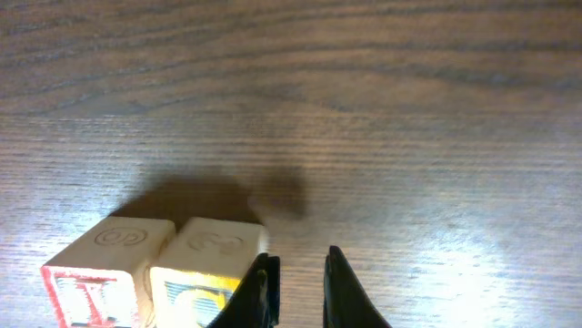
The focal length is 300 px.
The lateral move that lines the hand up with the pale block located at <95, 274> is 2.3 inches to the left.
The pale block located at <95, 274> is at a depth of 3.5 inches.
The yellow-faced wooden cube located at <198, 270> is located 1.1 inches from the end effector's fingertips.
